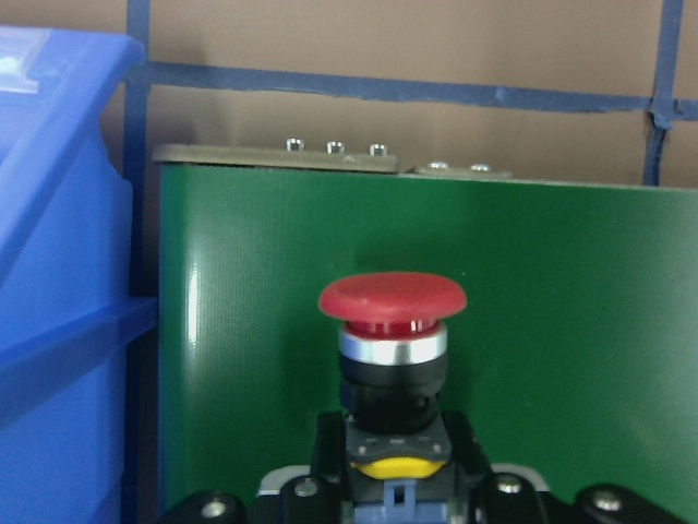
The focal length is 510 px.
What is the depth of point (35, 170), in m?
0.135
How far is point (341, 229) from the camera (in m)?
0.166
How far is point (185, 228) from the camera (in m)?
0.164
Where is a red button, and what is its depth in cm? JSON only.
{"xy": [382, 305], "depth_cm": 13.4}
